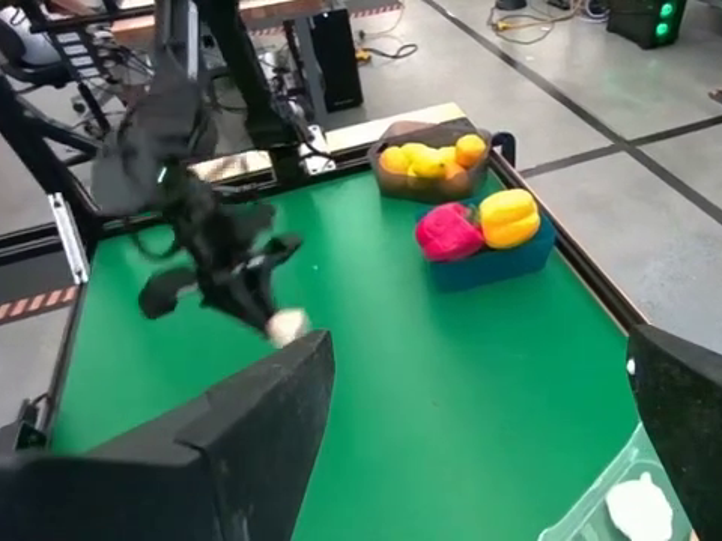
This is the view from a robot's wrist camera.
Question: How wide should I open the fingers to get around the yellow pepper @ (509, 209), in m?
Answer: Approx. 0.077 m

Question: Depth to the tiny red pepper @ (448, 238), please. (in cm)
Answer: Approx. 64.1 cm

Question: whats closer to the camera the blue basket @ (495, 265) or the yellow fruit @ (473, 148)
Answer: The blue basket

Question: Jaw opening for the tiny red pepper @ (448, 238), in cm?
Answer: Approx. 7.5 cm

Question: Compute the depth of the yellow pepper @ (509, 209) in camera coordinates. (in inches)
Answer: Approx. 25.5 in

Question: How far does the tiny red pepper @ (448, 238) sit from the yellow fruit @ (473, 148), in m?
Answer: Approx. 0.232 m

